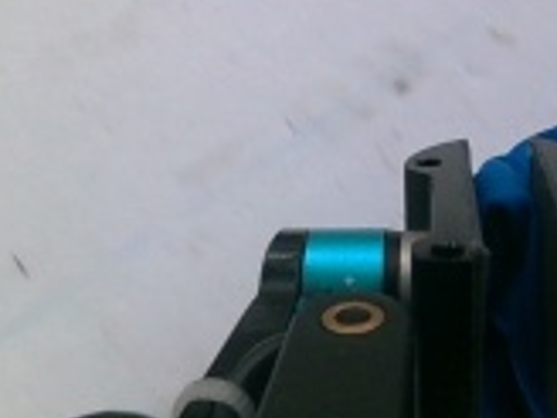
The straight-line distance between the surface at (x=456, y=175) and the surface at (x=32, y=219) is 0.110 meters.
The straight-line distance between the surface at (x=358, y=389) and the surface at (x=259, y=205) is 0.109 meters.
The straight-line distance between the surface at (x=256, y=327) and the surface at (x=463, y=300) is 0.024 meters.
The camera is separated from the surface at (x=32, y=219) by 0.177 meters.
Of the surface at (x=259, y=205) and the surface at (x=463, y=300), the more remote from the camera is the surface at (x=259, y=205).
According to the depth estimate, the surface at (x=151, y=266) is 0.166 meters from the camera.
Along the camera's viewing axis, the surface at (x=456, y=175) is 0.098 meters out.
